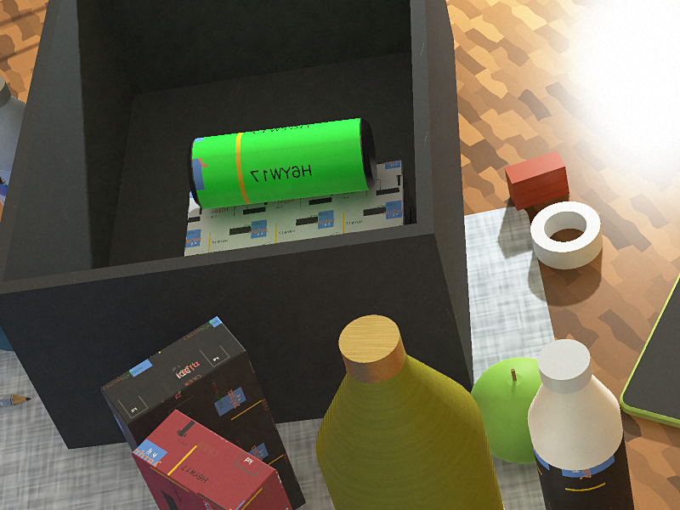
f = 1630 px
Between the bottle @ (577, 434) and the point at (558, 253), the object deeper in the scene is the point at (558, 253).
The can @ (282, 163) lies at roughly 46 inches from the camera.
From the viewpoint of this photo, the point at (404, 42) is 55 inches away.
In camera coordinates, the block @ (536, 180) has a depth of 49 inches.
